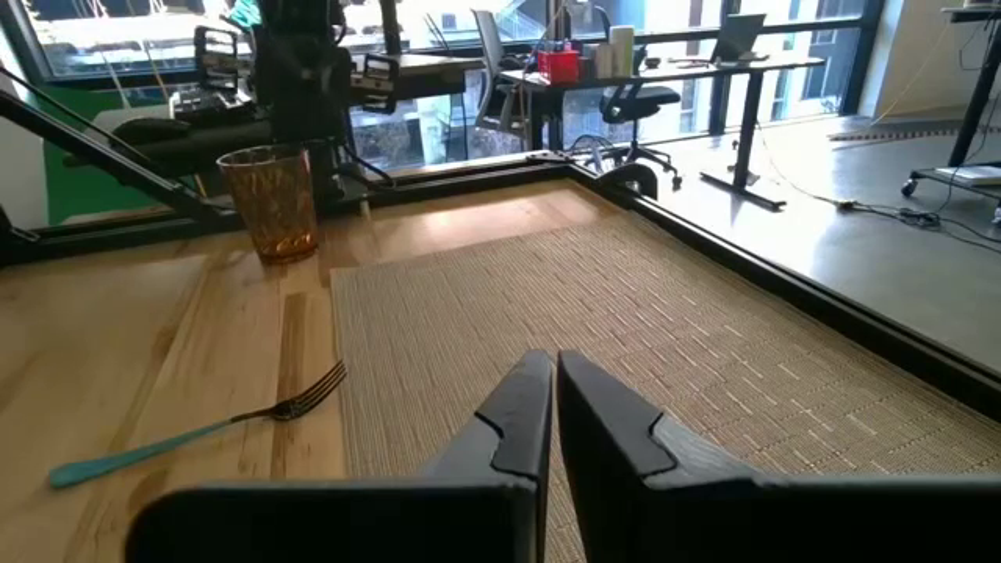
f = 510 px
the amber cup_width: 0.074m
farther from viewpoint the blue handle vs the amber cup: The amber cup
the amber cup located at (266, 171) to the blue handle located at (71, 474) dist: 0.309m
